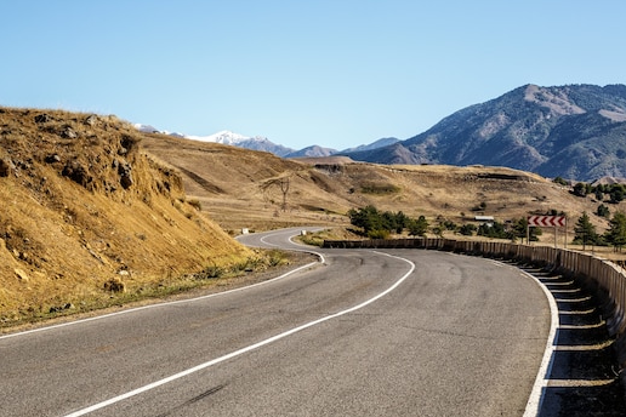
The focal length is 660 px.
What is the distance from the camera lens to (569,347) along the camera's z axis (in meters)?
10.8

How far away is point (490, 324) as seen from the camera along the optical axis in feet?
41.6

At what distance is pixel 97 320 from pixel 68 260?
6.29m

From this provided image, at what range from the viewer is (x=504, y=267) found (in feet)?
95.8

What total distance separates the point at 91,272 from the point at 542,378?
1370 centimetres

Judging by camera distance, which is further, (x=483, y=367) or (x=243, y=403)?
(x=483, y=367)

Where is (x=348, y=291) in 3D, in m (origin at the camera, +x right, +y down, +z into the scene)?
(0.98, 2.28, 18.14)

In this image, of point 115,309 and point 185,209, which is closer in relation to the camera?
point 115,309

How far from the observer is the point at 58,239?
61.8ft

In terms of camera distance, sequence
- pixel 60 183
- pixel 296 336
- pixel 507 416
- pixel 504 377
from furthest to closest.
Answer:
pixel 60 183
pixel 296 336
pixel 504 377
pixel 507 416

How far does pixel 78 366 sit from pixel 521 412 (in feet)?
18.2

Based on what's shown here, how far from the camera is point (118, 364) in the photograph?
28.9 ft

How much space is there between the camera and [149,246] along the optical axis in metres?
23.0

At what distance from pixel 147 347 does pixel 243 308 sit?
4.47 meters

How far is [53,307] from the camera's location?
15.0 metres

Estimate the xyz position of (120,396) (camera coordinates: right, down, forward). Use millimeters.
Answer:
(-2103, 2064, 7158)

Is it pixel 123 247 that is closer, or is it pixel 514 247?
pixel 123 247

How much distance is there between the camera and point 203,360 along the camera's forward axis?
29.6 feet

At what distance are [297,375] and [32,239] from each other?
1216 cm

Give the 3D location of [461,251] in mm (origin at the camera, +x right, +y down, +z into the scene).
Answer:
(9651, 2805, 43107)

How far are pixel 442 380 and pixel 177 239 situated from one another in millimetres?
19252

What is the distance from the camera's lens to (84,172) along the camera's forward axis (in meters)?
22.9

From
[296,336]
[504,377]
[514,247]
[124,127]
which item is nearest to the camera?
[504,377]
